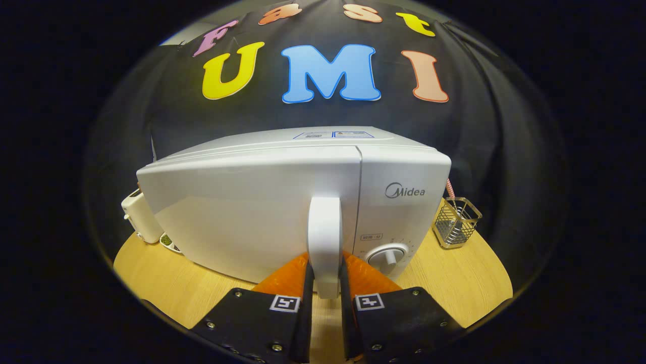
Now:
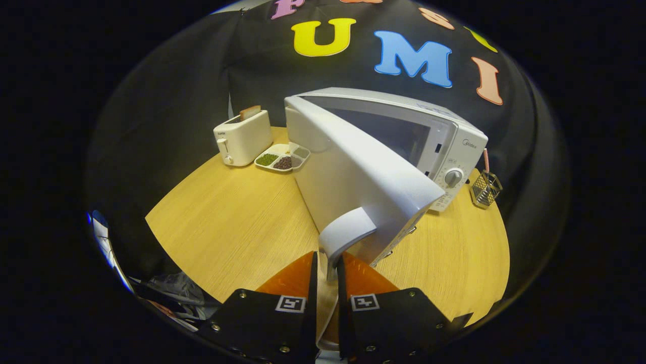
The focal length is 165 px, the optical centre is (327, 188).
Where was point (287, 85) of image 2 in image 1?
[200, 135]
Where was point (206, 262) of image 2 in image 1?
out of view
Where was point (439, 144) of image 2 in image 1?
hidden
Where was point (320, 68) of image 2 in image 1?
[225, 111]
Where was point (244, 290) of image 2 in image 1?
on the gripper
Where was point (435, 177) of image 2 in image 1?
hidden
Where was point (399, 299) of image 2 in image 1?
on the gripper
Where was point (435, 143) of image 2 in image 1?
hidden
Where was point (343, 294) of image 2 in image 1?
on the gripper
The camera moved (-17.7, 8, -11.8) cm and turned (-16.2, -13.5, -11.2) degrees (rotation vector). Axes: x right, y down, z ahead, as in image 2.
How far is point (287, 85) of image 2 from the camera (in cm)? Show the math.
Same point in image 1: (200, 135)
Lens distortion: too large to triangulate
Depth ≈ 67.3 cm
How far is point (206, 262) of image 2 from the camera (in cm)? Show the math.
Same point in image 1: out of view, so can't triangulate
Depth ≈ 25.0 cm
